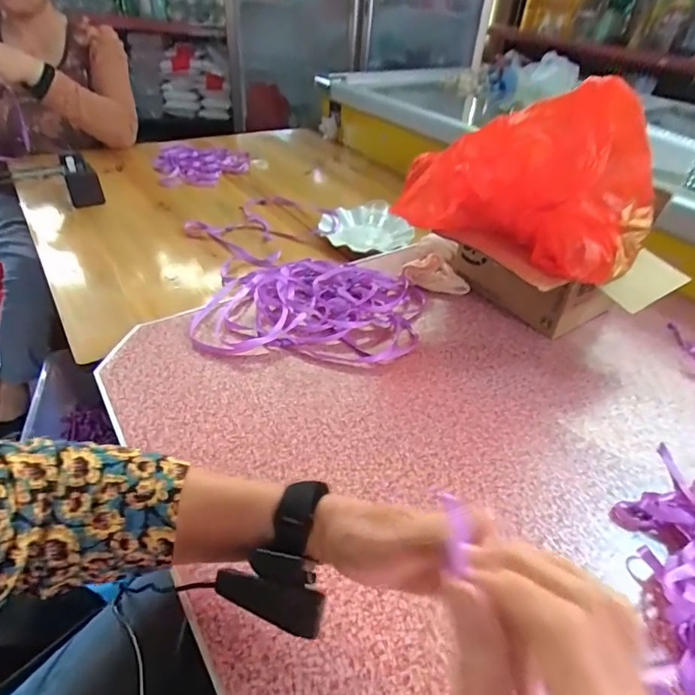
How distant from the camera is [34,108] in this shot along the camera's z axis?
3.791 feet

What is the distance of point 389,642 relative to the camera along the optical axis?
340 mm

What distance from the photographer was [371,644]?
338 millimetres

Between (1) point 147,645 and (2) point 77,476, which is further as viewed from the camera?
(1) point 147,645

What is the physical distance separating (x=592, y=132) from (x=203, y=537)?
51.5cm

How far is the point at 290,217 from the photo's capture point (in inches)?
37.33

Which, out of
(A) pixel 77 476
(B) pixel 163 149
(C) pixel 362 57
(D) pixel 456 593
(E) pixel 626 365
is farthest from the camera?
(C) pixel 362 57

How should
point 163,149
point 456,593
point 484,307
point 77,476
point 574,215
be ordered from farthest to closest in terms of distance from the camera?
1. point 163,149
2. point 484,307
3. point 574,215
4. point 77,476
5. point 456,593

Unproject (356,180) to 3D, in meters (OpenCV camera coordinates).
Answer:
(0.024, -0.464, 1.267)

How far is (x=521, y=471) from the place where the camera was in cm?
46.7

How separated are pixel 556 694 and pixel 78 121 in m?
1.433

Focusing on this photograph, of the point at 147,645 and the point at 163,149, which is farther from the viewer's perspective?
the point at 163,149

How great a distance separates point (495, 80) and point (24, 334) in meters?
1.543

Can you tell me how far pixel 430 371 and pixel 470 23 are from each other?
1.769m

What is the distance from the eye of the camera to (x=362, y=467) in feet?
1.505

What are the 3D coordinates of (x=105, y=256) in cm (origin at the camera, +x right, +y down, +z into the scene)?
(-50.5, -18.9, 95.3)

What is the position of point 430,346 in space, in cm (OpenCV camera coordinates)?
(11.1, -0.2, 61.2)

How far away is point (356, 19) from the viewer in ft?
5.039

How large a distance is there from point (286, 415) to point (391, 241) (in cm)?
49.5

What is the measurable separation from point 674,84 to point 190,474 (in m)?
2.006

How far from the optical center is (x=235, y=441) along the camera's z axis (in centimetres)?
47.4

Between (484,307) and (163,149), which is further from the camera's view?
(163,149)

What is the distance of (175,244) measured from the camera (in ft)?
2.908
